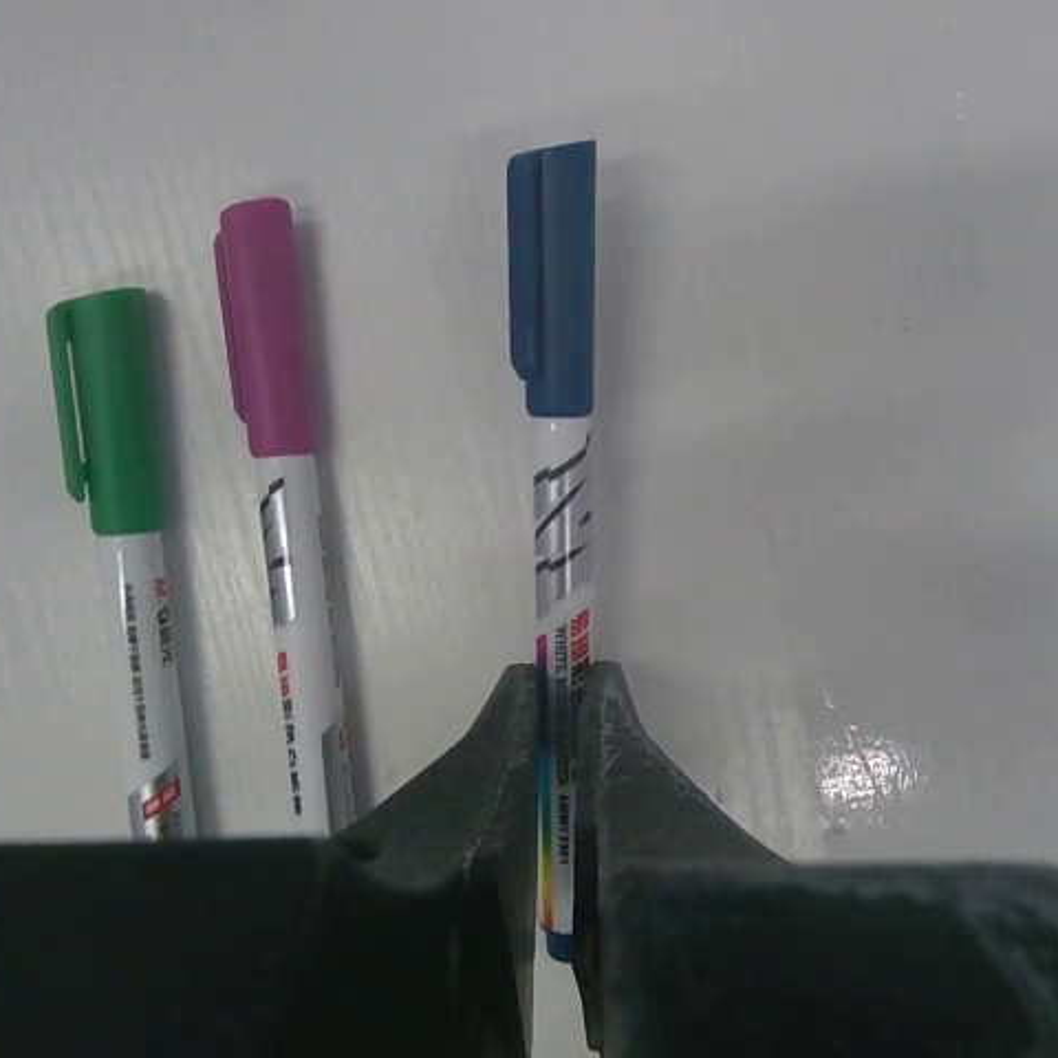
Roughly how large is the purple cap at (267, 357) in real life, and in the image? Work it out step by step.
True size ≈ 4.1 cm
Opposite edges: (249, 202), (279, 454)
Apparent size = sqrt((279 - 249)^2 + (454 - 202)^2) = 254 px
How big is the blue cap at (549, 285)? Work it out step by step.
True size ≈ 4.0 cm
Opposite edges: (548, 415), (552, 148)
Apparent size = sqrt((552 - 548)^2 + (415 - 148)^2) = 267 px
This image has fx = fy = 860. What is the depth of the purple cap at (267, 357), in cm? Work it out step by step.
Distance from the camera = focal length * true size / apparent size = 860 * 4.1 / 254 = 13.9 cm
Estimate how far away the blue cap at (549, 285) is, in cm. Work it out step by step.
Distance from the camera = focal length * true size / apparent size = 860 * 4.0 / 267 = 12.9 cm
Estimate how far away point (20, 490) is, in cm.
15.1
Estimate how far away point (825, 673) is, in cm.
16.0
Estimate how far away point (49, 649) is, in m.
0.153
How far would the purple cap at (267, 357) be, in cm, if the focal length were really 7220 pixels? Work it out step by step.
Distance from the camera = focal length * true size / apparent size = 7220 * 4.1 / 254 = 116.5 cm
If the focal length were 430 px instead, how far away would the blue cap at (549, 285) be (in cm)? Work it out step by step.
Distance from the camera = focal length * true size / apparent size = 430 * 4.0 / 267 = 6.4 cm
